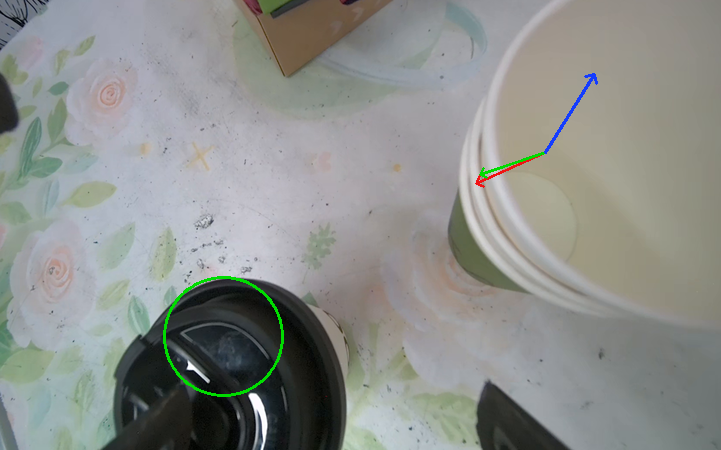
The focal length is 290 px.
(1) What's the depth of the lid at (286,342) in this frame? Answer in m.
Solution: Maybe 0.097m.
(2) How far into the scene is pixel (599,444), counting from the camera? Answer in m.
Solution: I'd say 0.182m.
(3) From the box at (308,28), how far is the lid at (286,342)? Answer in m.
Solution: I'd say 0.230m.
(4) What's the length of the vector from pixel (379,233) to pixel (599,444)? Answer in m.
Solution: That's roughly 0.176m.
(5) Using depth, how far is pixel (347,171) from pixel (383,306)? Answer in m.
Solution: Looks like 0.103m.
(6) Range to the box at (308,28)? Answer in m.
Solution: 0.234m or so.
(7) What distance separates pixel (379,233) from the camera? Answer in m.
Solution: 0.223m, roughly.
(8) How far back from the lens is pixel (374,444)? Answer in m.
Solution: Depth: 0.193m.
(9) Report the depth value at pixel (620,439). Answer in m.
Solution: Roughly 0.182m.
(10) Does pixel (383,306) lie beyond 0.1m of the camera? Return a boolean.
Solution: True
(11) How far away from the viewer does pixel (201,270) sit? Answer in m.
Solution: It's 0.233m away.
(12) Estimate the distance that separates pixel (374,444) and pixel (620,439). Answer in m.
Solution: I'd say 0.145m.
